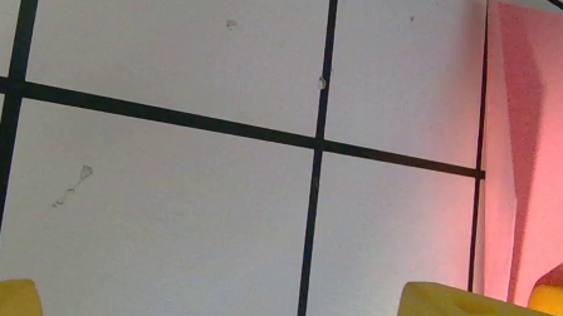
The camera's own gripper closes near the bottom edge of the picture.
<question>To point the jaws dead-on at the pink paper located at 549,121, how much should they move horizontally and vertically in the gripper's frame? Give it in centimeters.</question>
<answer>right: 16.5, down: 3.4</answer>
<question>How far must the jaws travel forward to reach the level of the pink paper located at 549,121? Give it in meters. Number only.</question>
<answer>0.151</answer>
